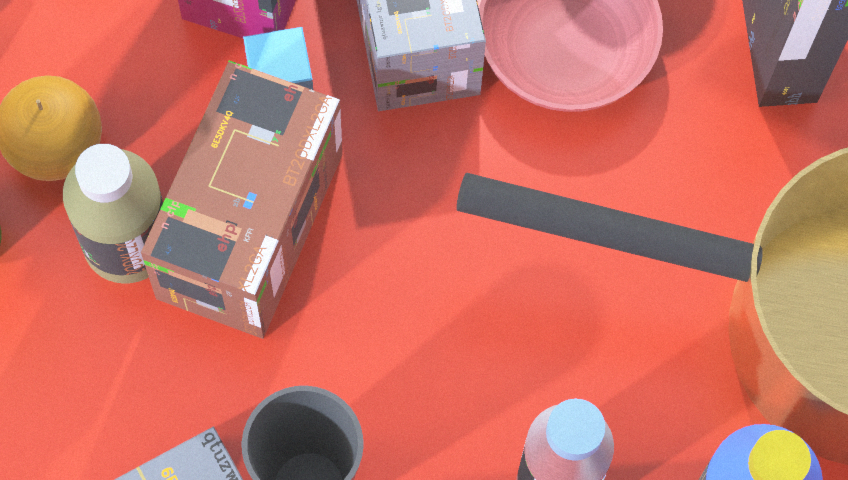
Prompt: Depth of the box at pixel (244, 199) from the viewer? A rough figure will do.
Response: 115 centimeters from the camera.

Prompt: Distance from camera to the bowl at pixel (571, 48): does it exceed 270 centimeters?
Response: Nope

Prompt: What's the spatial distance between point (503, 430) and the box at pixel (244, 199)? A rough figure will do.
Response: About 20 centimeters.

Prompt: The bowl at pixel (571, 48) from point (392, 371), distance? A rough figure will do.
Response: Looks like 24 centimeters.

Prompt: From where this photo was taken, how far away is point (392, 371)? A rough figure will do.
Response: The depth is 120 centimeters.

